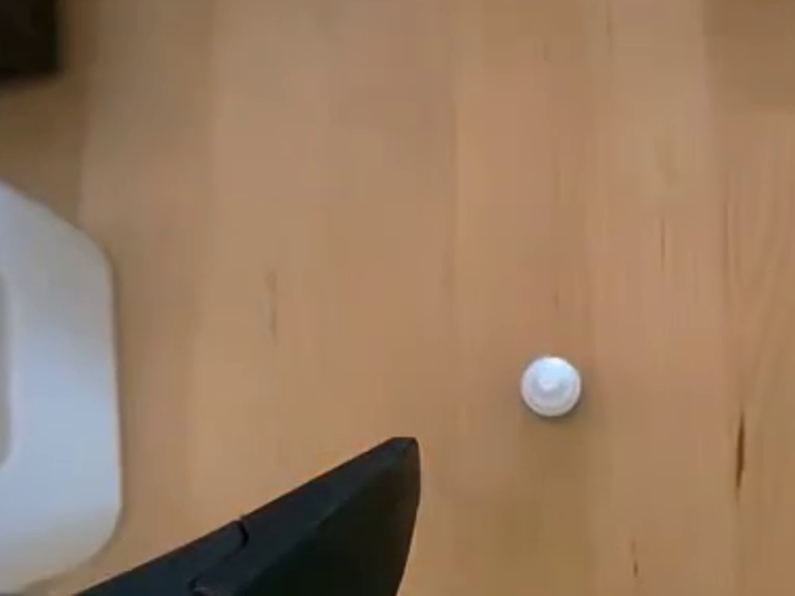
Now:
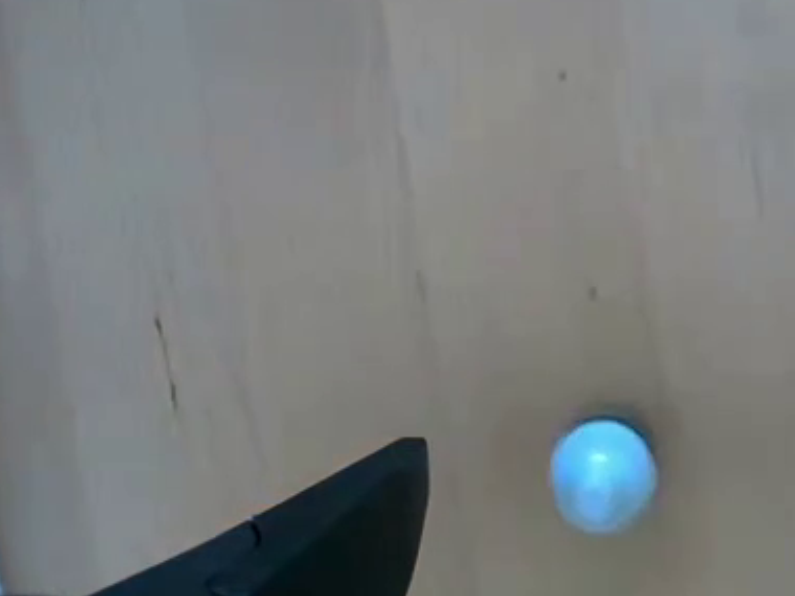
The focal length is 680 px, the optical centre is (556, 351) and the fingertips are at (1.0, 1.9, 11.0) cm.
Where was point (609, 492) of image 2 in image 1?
[558, 381]
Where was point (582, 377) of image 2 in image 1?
[542, 344]
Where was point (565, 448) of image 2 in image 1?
[535, 362]
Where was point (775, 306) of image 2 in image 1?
[664, 317]
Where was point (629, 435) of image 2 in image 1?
[571, 363]
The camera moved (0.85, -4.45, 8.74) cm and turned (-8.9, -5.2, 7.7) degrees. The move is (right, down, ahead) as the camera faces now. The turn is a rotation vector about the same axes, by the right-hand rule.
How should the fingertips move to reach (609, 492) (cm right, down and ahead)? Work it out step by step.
Match in image 1: (558, 381)
Lens distortion: small
With the camera's turn undone = (558, 381) rotated by (8.9, 5.2, -7.7) degrees = (617, 270)
Shift in y = 270 - 492 = -222 px
Pixels from centre = 270 - 351 = -81 px
Depth = (focal length * move down - pixels from centre * move ahead) / shift = (680 * (-4.45) - (-81) * 8.74) / (-222) = (-3026 - (-707.94)) / (-222) = -2318.06 / (-222) = 10.4 cm
Right of the camera = (x - centre x) * depth / focal length = (609 - 556) * 10.4 / 680 = 0.8 cm
Down from the camera = (y - centre y) * depth / focal length = (492 - 351) * 10.4 / 680 = 2.2 cm
Offset = (right, down, depth) - fingertips = (0.8, 2.2, 10.4) - (1.0, 1.9, 11.0) = (-0.2, 0.3, -0.6) cm
Between the fingers? yes
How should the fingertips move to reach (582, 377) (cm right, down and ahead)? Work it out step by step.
Match in image 1: (542, 344)
Lens distortion: small
With the camera's turn undone = (542, 344) rotated by (8.9, 5.2, -7.7) degrees = (596, 235)
Shift in y = 235 - 377 = -142 px
Pixels from centre = 235 - 351 = -116 px
Depth = (focal length * move down - pixels from centre * move ahead) / shift = (680 * (-4.45) - (-116) * 8.74) / (-142) = (-3026 - (-1013.84)) / (-142) = -2012.16 / (-142) = 14.2 cm
Right of the camera = (x - centre x) * depth / focal length = (582 - 556) * 14.2 / 680 = 0.5 cm
Down from the camera = (y - centre y) * depth / focal length = (377 - 351) * 14.2 / 680 = 0.5 cm
Offset = (right, down, depth) - fingertips = (0.5, 0.5, 14.2) - (1.0, 1.9, 11.0) = (-0.5, -1.4, 3.2) cm
Between the fingers? no
